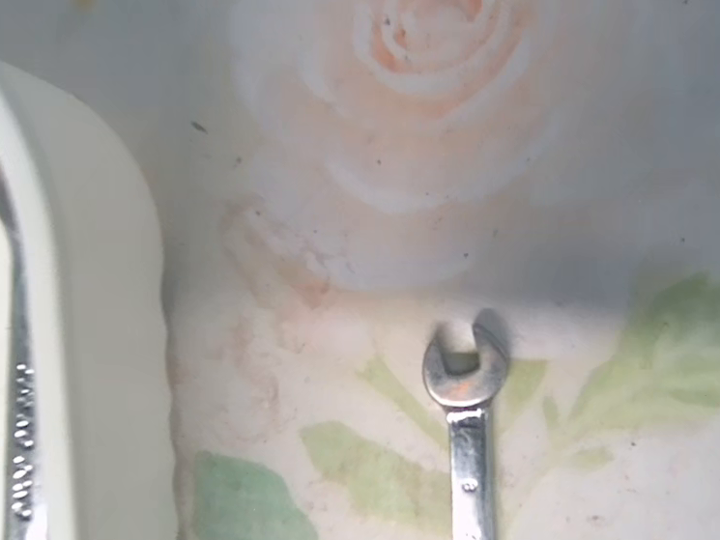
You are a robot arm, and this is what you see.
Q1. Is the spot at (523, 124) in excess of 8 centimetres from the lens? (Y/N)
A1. Y

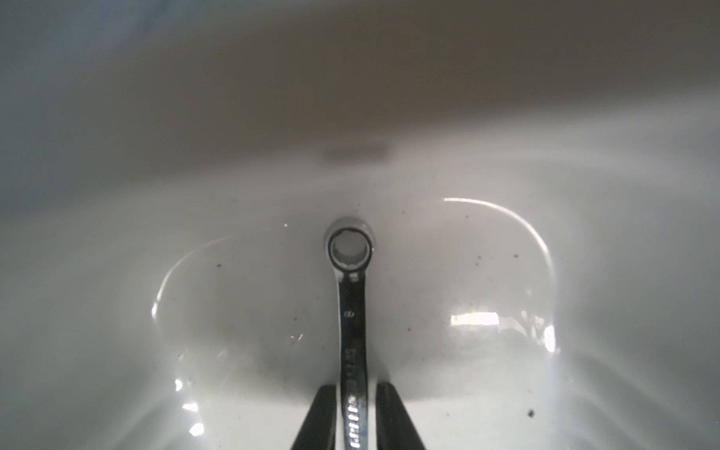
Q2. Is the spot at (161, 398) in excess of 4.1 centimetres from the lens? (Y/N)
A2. Y

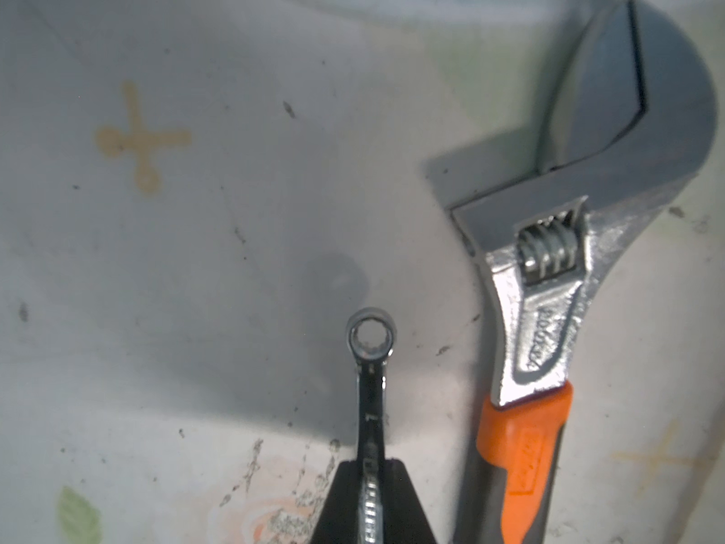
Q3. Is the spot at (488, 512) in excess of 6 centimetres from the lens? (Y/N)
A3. Y

